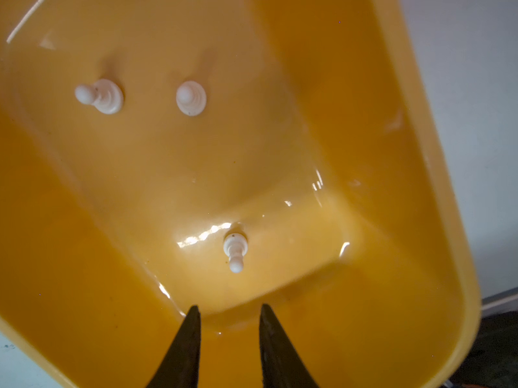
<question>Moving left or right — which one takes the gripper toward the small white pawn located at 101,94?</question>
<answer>left</answer>
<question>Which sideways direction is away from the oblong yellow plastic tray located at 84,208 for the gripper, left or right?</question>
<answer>right</answer>
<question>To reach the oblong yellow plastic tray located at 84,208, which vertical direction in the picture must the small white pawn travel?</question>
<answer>down</answer>
